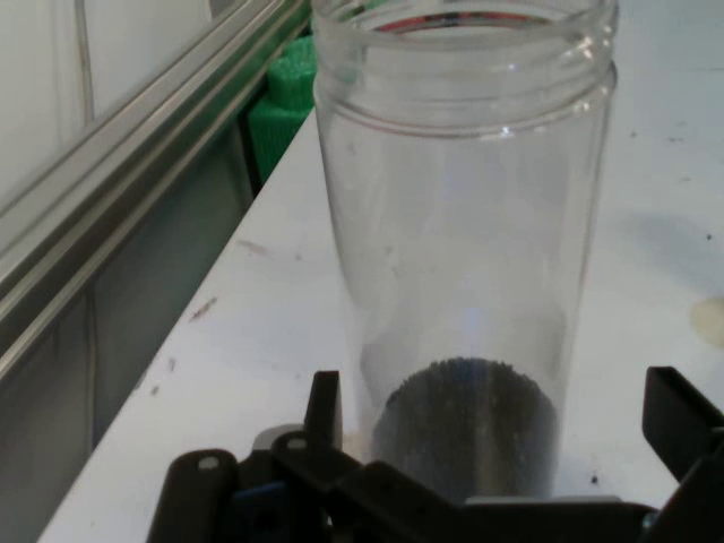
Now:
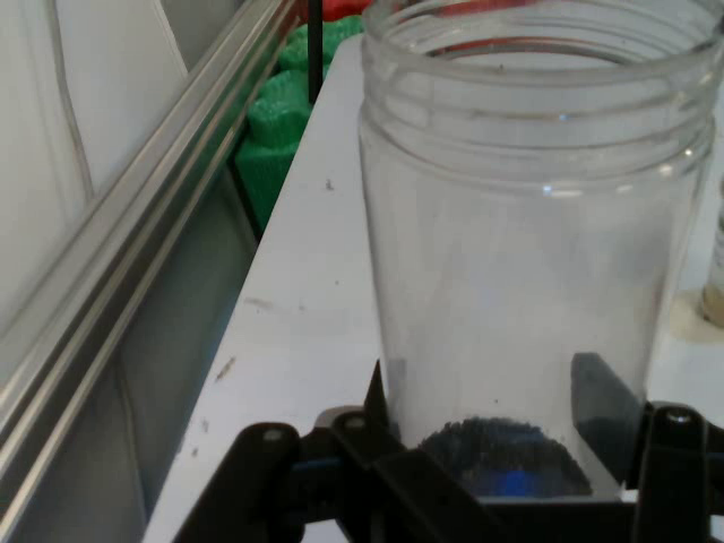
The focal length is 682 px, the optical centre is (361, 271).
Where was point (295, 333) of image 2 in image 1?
[286, 282]
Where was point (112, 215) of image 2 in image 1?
[108, 141]
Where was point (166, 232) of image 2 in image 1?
[164, 171]
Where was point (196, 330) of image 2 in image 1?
[179, 287]
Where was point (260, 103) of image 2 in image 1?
[283, 61]
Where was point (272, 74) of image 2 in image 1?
[299, 35]
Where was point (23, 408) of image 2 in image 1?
out of view
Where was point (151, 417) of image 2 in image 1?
[116, 367]
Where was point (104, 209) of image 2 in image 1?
[101, 135]
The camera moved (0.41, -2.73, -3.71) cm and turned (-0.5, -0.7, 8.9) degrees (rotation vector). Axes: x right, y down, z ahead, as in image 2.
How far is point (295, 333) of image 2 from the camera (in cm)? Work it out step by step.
In image 1: (286, 282)
Lens distortion: small
Without the rotation = (286, 282) rotated by (0.5, 0.7, -8.9) degrees = (297, 287)
Shift in y = 287 - 333 = -46 px
Pixels from centre = 287 - 271 = 16 px
Depth = (focal length × move down - pixels from centre × move ahead) / shift = (682 × (-2.73) - 16 × (-3.71)) / (-46) = (-1861.86 - (-59.36)) / (-46) = -1802.5 / (-46) = 39.2 cm
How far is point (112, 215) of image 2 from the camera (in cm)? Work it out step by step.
In image 1: (108, 141)
Lens distortion: small
Without the rotation = (108, 141) rotated by (0.5, 0.7, -8.9) degrees = (100, 175)
Shift in y = 175 - 215 = -40 px
Pixels from centre = 175 - 271 = -96 px
Depth = (focal length × move down - pixels from centre × move ahead) / shift = (682 × (-2.73) - (-96) × (-3.71)) / (-40) = (-1861.86 - 356.16) / (-40) = -2218.02 / (-40) = 55.5 cm
